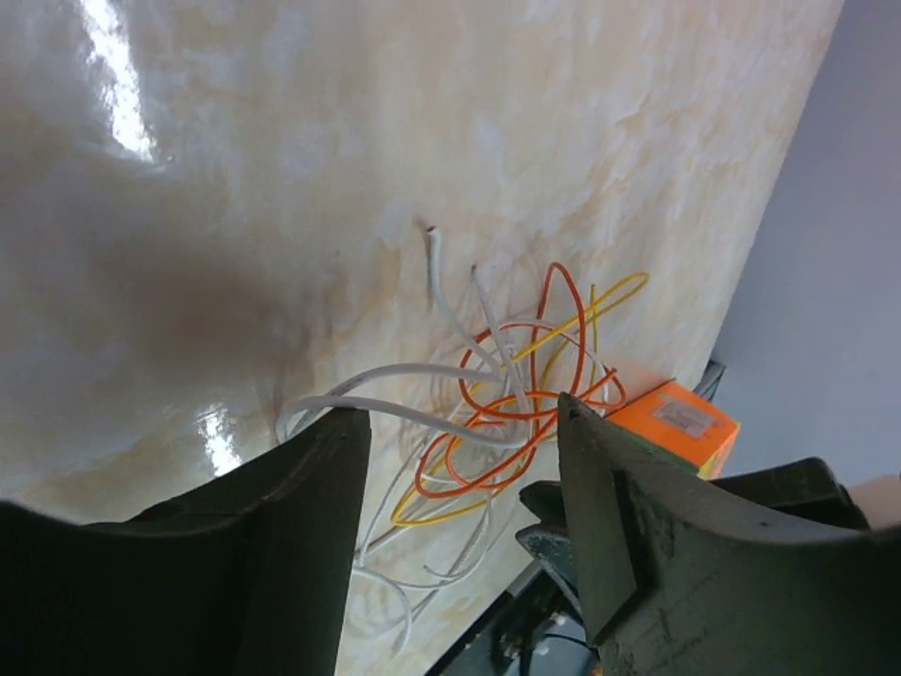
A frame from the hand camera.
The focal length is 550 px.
**How far is the orange box at [683, 423] from my fingertips?**
approx 30.0 cm

